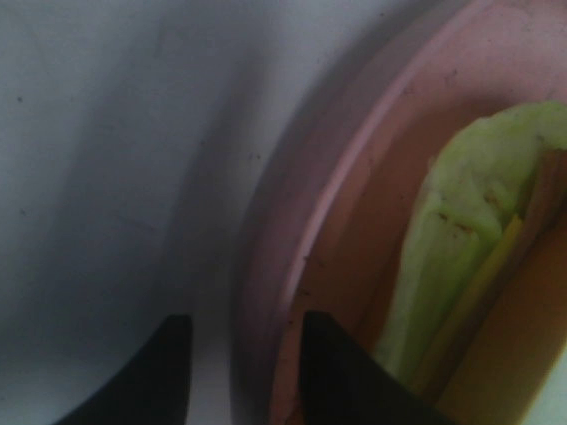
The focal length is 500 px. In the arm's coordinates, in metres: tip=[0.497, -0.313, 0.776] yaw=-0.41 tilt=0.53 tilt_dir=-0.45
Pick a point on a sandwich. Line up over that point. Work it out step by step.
Sandwich: pixel (467, 229)
Spot straight below the gripper: (216, 319)
Offset right in the picture ~ 0.066 m
Offset up in the picture ~ 0.021 m
Picture right, in the arm's axes = (cos(yaw), sin(yaw)) = (cos(-0.41), sin(-0.41)) = (0.917, -0.399)
Picture up, in the arm's axes = (-sin(yaw), cos(yaw)) = (0.399, 0.917)
Move = offset right * picture right + offset up * picture up = 0.066 * (0.917, -0.399) + 0.021 * (0.399, 0.917) = (0.069, -0.007) m
Goal = tip + move = (0.497, -0.313) + (0.069, -0.007) = (0.566, -0.320) m
Length of the move = sqrt(0.069**2 + (-0.007)**2) = 0.069 m
Lined up to begin with (within 0.02 m)? 0.069 >= 0.02, so no
